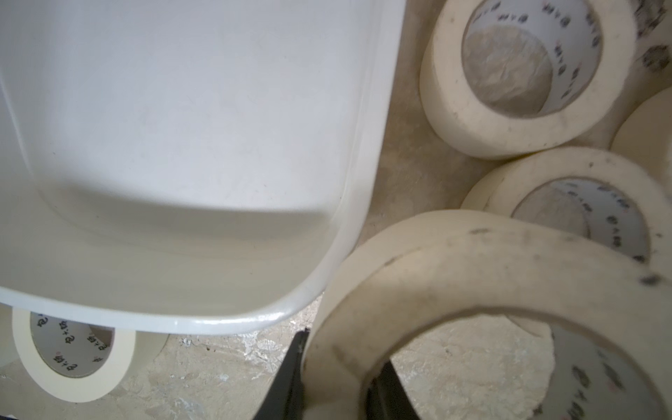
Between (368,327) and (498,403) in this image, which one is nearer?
(368,327)

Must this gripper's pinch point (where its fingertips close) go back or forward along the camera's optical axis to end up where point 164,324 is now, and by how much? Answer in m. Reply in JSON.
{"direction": "forward", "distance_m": 0.023}

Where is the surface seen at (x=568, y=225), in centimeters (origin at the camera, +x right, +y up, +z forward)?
(17.7, -1.2, 17.8)

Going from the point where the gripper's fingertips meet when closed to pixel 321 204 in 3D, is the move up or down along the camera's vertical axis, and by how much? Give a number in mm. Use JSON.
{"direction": "up", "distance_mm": 54}

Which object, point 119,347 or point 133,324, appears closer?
point 133,324

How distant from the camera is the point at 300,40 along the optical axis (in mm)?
196

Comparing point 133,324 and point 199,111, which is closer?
point 133,324

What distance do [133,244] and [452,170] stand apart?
281mm

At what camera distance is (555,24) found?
6.29 inches

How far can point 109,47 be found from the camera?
0.711 ft

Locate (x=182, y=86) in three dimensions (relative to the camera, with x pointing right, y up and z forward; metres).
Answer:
(-0.134, 0.101, 0.208)

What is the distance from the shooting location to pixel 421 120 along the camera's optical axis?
0.619 feet

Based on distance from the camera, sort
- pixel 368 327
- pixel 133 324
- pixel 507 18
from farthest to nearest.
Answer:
1. pixel 507 18
2. pixel 133 324
3. pixel 368 327

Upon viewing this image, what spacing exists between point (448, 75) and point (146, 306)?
22.0 centimetres

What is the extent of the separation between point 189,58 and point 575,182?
1.008ft

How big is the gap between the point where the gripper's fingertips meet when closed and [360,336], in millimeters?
41

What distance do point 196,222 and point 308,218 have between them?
0.10m

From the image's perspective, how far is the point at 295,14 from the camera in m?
0.20

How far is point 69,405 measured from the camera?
235 millimetres

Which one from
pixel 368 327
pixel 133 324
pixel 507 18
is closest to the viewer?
pixel 368 327

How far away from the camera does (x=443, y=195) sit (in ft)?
0.62

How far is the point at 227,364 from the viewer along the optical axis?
213 mm

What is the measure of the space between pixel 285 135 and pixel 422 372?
0.21 meters

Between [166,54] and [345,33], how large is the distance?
16.0 cm

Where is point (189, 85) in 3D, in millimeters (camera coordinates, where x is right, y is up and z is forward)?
(-128, 102, 208)

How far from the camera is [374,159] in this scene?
0.10 metres

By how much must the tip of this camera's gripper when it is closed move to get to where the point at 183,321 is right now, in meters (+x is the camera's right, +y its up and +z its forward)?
(-0.075, -0.001, 0.022)
